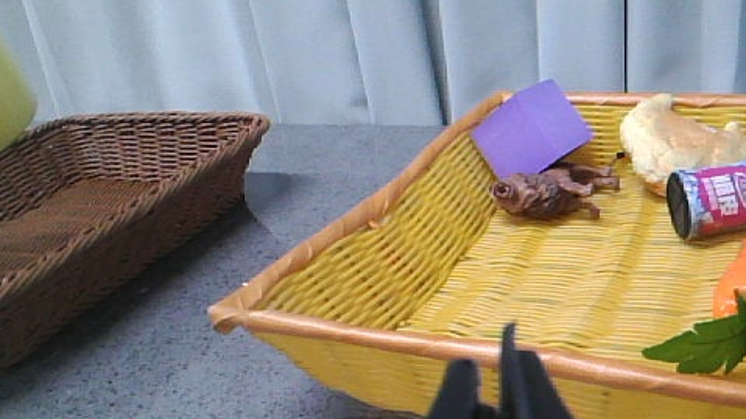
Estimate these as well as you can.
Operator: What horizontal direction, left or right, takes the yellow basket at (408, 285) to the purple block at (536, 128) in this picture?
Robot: right
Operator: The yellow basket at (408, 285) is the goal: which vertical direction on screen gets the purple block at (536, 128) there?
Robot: down
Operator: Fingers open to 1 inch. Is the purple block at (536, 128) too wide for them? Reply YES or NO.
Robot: YES
